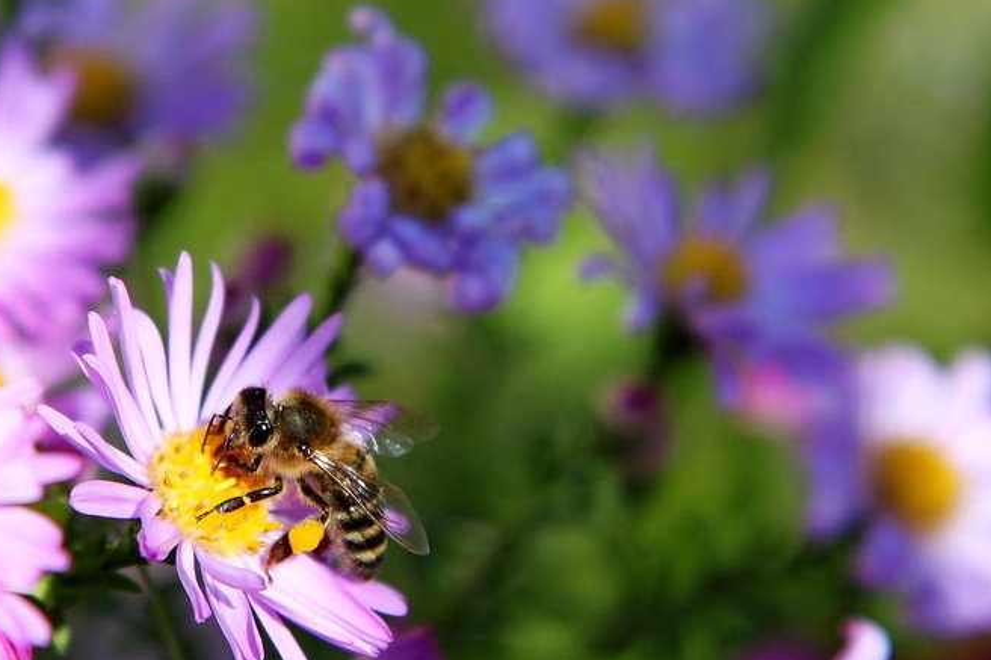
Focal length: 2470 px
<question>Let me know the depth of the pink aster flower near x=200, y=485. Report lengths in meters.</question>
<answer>0.147 meters.</answer>
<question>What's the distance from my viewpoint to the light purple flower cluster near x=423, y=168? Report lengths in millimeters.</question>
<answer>162 millimeters.</answer>
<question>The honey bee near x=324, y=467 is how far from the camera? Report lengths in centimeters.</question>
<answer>It's 15.3 centimeters away.</answer>
